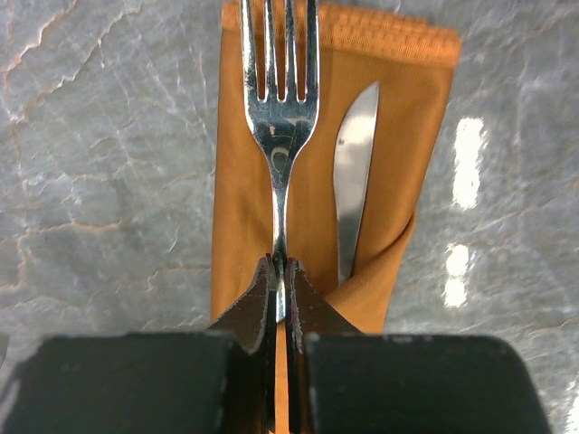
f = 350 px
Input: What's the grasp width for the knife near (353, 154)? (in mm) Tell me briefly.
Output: The knife near (353, 154) is approximately 14 mm in width.
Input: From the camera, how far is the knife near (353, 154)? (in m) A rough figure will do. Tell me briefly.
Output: The depth of the knife near (353, 154) is 0.14 m.
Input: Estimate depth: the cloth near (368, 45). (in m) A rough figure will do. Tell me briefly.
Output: The range from the camera to the cloth near (368, 45) is 0.12 m.
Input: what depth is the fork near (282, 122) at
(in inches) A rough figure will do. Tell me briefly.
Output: The distance from the camera to the fork near (282, 122) is 5 in.
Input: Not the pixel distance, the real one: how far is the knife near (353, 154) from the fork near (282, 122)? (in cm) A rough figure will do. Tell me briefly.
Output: The knife near (353, 154) and the fork near (282, 122) are 3 cm apart.
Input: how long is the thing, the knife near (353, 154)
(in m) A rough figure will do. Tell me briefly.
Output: In real life, the knife near (353, 154) is about 0.07 m long.
